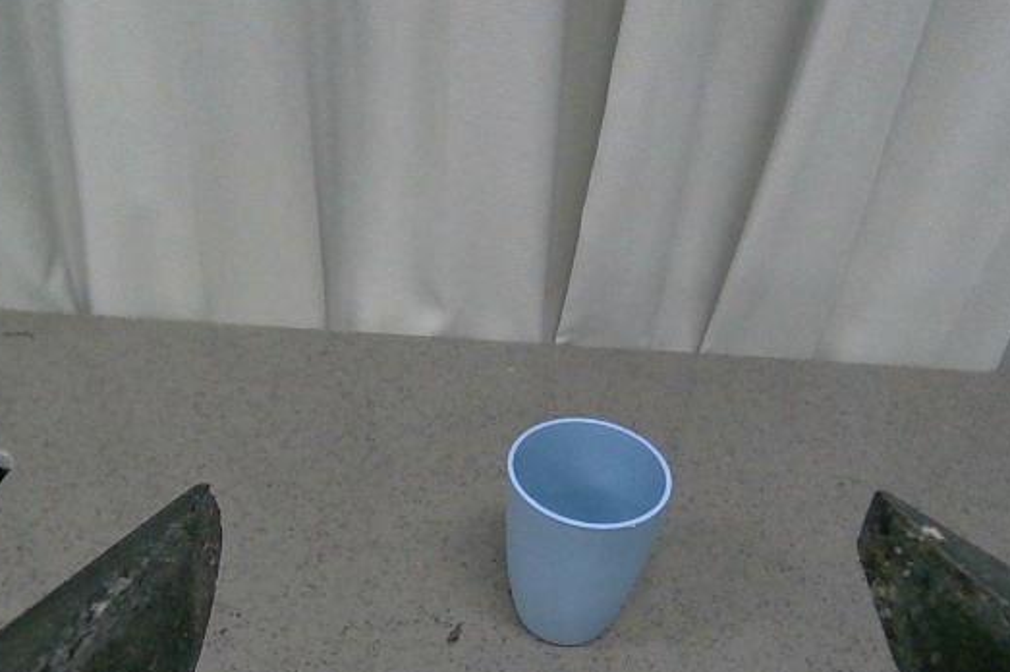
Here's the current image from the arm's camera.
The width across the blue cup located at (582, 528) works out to 7 cm.
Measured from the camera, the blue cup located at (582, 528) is 34 cm away.
